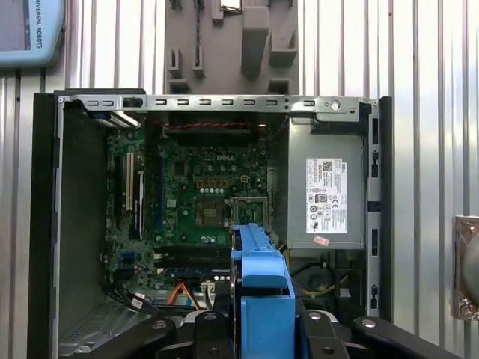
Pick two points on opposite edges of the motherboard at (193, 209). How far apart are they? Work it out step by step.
True size ~ 24.6 cm
Endpoints: (106, 206), (270, 213)
Apparent size = sqrt((270 - 106)**2 + (213 - 206)**2) = 164 px
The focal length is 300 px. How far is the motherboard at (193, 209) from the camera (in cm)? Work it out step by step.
Depth = focal length * true size / apparent size = 300 * 24.6 / 164 = 45.0 cm
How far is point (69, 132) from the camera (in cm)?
31.6
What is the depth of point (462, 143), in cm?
46.8
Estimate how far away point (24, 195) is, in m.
0.47
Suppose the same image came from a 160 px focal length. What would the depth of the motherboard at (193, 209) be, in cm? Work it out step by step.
Depth = focal length * true size / apparent size = 160 * 24.6 / 164 = 24.0 cm
